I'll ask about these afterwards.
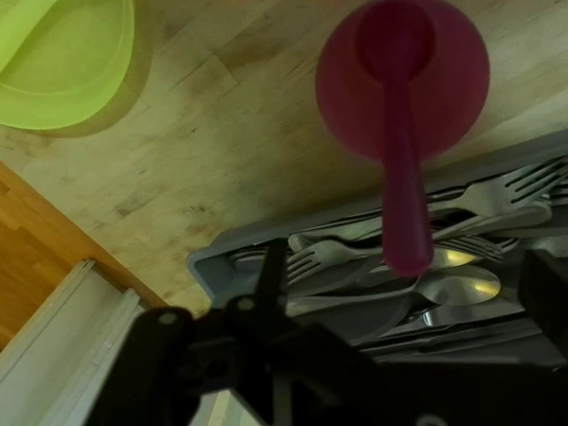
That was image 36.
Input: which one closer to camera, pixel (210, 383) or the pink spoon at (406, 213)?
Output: pixel (210, 383)
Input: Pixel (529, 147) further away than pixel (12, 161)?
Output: no
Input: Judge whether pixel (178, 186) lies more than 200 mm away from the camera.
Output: yes
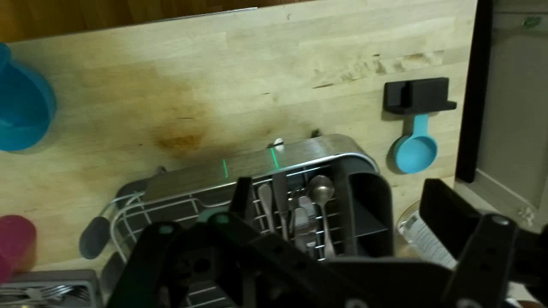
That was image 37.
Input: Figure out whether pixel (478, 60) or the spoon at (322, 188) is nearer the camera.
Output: the spoon at (322, 188)
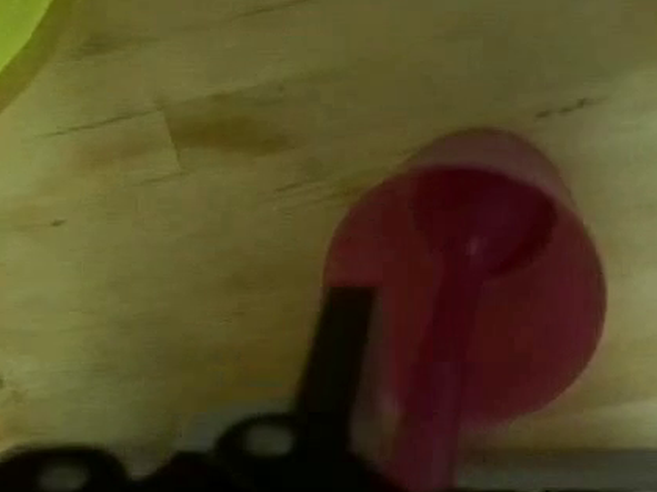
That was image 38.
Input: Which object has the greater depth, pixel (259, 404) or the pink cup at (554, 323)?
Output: pixel (259, 404)
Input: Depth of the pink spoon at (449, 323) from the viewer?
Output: about 320 mm
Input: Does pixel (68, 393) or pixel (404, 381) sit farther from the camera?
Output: pixel (68, 393)
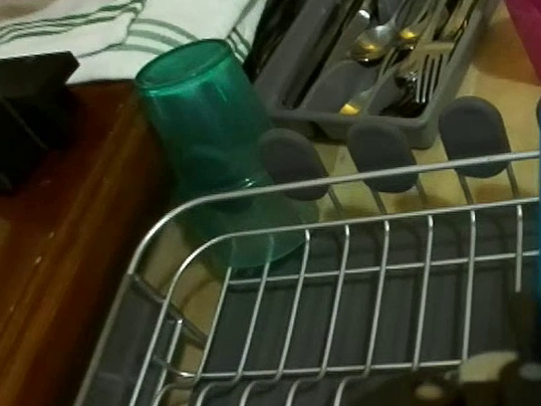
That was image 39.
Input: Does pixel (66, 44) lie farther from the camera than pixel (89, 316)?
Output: yes
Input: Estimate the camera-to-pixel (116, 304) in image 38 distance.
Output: about 425 mm
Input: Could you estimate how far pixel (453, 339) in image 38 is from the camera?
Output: about 319 mm
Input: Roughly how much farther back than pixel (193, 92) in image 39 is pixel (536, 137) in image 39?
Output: about 75 mm
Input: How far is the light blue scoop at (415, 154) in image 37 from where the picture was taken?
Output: about 531 mm
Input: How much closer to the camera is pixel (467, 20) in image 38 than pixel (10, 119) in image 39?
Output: 152 mm
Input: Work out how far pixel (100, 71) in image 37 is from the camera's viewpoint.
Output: about 426 mm
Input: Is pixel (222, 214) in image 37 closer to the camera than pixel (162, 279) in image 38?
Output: yes
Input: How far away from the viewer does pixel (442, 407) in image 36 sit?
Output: about 72 mm
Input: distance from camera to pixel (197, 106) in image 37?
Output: about 465 mm
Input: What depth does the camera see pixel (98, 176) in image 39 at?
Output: about 516 mm
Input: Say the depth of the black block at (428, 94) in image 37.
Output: about 467 mm
